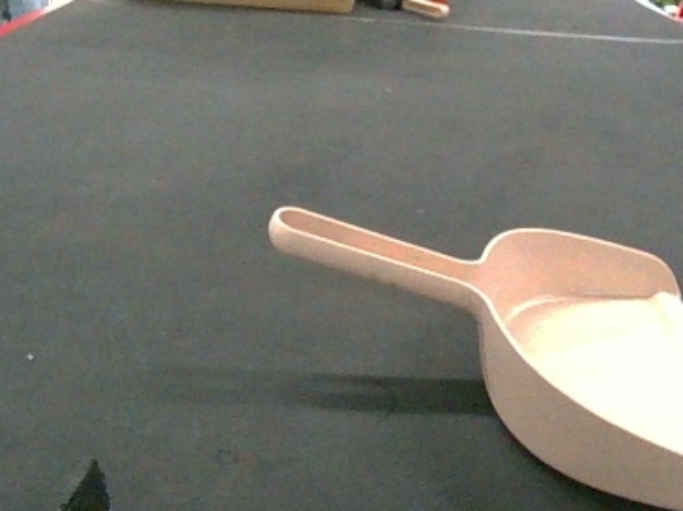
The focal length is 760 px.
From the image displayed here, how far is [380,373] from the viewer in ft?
1.491

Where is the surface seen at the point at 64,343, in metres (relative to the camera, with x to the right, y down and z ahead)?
(-0.173, 0.055, 0.477)

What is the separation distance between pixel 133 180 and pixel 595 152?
49.9cm

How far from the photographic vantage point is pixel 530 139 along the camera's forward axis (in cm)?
88.2

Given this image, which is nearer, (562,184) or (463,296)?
(463,296)

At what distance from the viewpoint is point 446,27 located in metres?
1.553

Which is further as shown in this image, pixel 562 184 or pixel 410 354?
pixel 562 184

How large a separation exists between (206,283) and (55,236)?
0.499 ft

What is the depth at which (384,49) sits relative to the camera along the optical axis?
4.349 feet

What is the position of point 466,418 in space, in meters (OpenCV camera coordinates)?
(0.070, 0.091, 0.417)

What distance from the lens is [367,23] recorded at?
5.084 ft

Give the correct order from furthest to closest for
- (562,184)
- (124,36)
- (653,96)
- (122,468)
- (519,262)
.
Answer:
(124,36)
(653,96)
(562,184)
(519,262)
(122,468)

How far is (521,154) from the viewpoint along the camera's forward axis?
0.839 metres

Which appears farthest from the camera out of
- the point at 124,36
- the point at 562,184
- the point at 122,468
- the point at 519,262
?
the point at 124,36

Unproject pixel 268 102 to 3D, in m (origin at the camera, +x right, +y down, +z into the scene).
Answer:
(-0.095, -0.201, 1.006)

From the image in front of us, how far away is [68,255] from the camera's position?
58.9 cm

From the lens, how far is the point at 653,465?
0.346 m

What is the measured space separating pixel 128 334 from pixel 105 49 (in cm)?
93.7

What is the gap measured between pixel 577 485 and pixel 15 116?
800mm

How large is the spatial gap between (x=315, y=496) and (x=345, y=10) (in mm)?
1390

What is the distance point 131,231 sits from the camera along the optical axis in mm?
630

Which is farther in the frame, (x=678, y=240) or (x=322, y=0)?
(x=322, y=0)

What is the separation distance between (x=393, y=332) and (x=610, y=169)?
0.422 m
